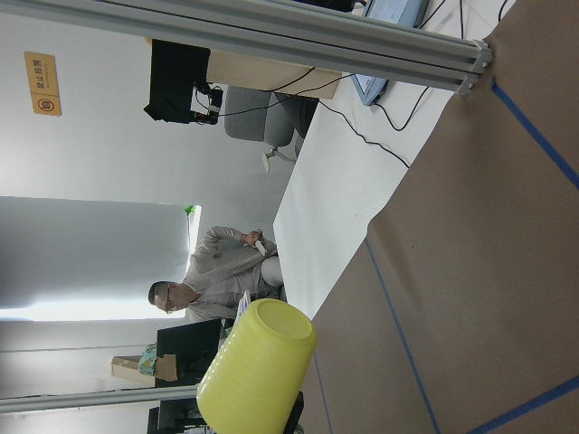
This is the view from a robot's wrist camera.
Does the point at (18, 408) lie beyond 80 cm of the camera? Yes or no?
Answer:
Yes.
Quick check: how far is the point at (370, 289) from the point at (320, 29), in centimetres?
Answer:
52.9 cm.
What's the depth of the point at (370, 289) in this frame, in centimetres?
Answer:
84.3 cm.
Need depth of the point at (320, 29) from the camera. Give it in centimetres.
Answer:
48.0 cm.
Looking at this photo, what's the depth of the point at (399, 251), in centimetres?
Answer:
74.9 cm.
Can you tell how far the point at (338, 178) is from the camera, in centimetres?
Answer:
124.6 cm.
